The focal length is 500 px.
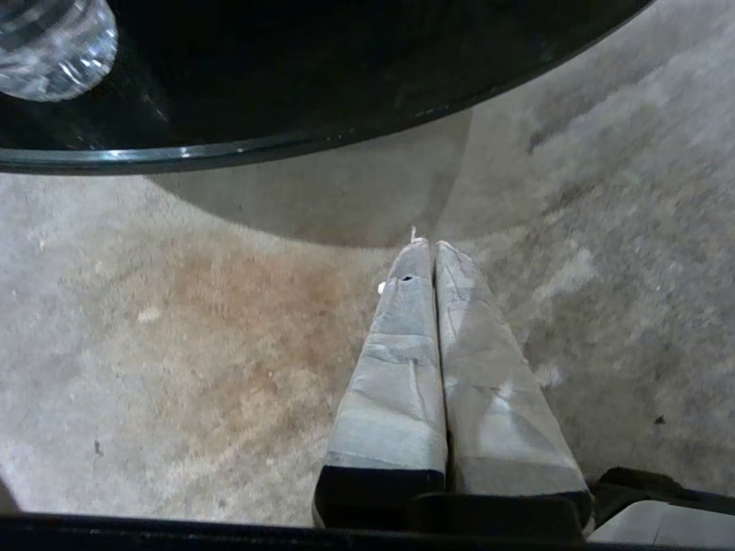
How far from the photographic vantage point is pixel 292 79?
25.1cm

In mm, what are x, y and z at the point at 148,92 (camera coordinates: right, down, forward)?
(-106, -89, 247)

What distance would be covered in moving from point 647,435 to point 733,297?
0.786 feet

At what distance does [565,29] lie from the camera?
0.857ft

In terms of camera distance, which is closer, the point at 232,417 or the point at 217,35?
the point at 217,35

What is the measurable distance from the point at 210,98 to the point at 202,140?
0.075 ft

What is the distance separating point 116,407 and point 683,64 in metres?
0.959

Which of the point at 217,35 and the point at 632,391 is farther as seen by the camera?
the point at 632,391

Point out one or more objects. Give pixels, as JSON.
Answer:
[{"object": "water bottle", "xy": [24, 45]}]

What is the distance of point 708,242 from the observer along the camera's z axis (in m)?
0.702

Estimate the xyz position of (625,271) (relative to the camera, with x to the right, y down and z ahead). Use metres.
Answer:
(0.364, -0.006, 0.687)

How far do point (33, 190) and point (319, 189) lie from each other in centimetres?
38.1

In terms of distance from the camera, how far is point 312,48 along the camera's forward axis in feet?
0.837

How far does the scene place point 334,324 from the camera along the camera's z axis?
2.145ft

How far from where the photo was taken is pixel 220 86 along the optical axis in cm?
24.9

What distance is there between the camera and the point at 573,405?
64.2 centimetres

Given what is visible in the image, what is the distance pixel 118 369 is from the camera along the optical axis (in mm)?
630

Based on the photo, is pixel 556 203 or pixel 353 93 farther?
pixel 556 203
